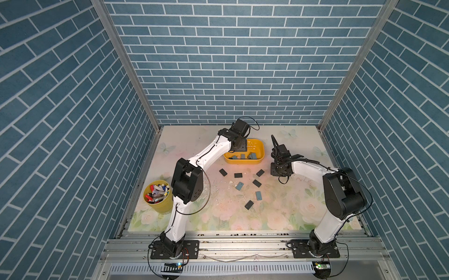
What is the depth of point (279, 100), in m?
1.10
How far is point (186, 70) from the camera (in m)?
0.94
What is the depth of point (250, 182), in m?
0.96
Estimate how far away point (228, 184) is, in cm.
95.5
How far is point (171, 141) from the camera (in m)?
1.15
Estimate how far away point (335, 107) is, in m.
1.11
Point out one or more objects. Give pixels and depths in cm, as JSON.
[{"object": "teal eraser", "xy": [259, 197], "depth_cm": 90.1}, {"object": "black eraser", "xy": [248, 206], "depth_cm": 87.4}, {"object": "black eraser", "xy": [261, 172], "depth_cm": 100.0}]
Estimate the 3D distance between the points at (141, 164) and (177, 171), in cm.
64.6
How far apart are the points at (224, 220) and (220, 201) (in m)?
0.10
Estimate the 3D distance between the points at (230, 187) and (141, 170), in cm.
56.7
